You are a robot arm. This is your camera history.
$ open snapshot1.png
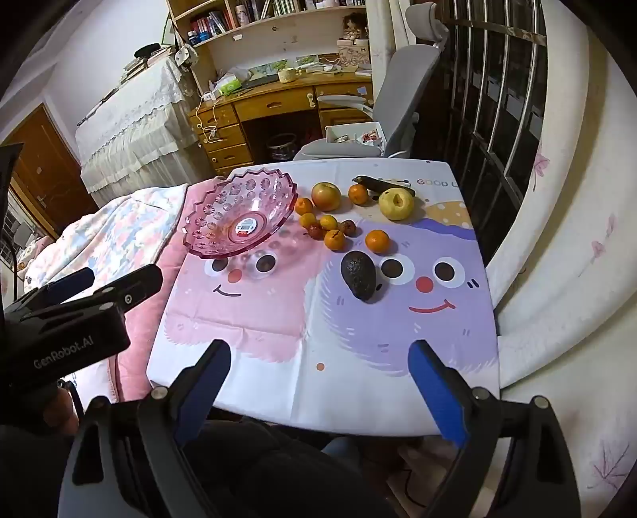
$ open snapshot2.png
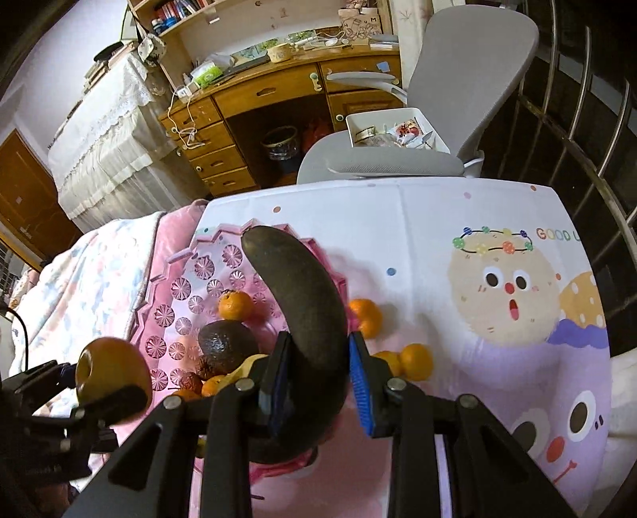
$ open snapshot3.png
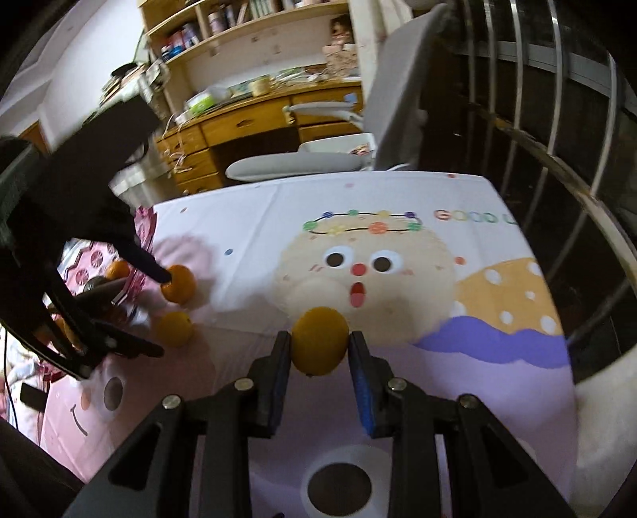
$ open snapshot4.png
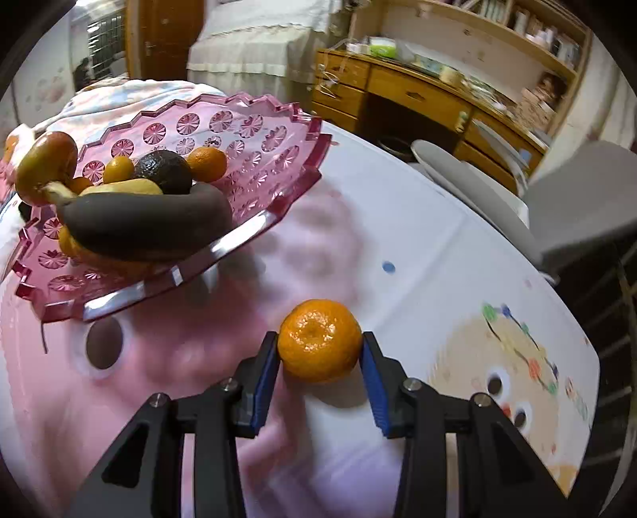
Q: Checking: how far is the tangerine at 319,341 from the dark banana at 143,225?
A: 8.8cm
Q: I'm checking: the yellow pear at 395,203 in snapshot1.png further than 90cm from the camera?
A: No
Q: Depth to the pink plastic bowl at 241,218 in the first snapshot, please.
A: 56.8cm
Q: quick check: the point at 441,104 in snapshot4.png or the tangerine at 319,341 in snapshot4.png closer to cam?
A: The tangerine at 319,341 in snapshot4.png
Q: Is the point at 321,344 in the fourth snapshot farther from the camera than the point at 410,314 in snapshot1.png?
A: No
